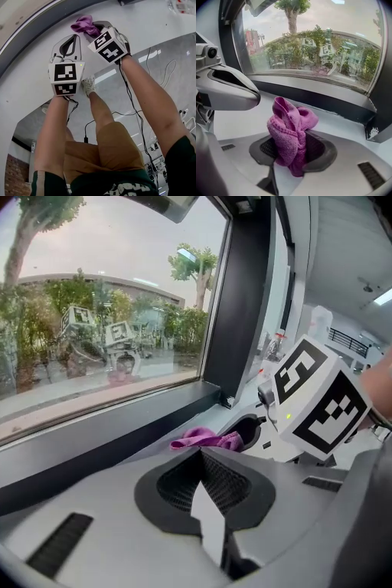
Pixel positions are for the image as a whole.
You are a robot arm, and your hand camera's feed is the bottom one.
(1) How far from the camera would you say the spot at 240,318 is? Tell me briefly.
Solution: Around 0.233 m.
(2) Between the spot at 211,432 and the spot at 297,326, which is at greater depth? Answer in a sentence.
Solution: The spot at 297,326 lies farther out.
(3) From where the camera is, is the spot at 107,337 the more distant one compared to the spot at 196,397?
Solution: no
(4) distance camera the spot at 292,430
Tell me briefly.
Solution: Roughly 0.059 m.
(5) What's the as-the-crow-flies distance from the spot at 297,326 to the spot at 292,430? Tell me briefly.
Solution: Around 2.799 m, point to point.
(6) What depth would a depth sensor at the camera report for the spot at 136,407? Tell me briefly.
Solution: About 0.181 m.
